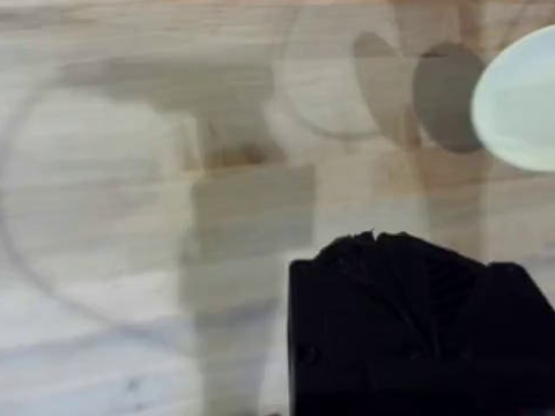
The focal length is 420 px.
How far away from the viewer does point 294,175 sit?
401 mm

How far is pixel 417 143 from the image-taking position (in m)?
0.428

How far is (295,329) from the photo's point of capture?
5.26 inches

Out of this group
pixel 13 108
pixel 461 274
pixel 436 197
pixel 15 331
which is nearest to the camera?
pixel 461 274

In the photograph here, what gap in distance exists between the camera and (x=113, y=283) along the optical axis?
377 millimetres

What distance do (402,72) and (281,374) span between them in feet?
1.077

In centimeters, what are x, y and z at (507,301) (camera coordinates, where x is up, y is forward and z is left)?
(-3.2, 14.4, -7.9)

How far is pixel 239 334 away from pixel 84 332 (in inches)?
5.59

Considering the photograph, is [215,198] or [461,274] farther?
[215,198]

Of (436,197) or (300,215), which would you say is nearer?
(300,215)

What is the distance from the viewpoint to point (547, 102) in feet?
1.019

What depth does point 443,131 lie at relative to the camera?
43.3 cm

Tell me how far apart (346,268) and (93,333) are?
30.4 centimetres

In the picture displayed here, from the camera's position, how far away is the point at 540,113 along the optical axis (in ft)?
1.027

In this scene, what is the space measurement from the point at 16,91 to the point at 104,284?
17.3cm

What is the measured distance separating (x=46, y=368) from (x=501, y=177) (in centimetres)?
49.2

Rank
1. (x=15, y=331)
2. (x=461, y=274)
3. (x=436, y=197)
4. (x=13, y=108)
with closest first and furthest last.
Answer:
(x=461, y=274) < (x=13, y=108) < (x=15, y=331) < (x=436, y=197)

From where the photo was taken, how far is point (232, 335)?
1.362ft

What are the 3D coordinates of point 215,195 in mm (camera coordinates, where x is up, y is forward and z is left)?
(11, 386, 57)

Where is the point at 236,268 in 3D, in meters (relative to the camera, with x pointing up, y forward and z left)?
(-0.058, 0.404, 0.039)

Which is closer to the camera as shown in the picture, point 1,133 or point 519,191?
point 1,133

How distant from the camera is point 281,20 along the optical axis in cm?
37.2

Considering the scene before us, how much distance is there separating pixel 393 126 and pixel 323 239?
5.21 inches
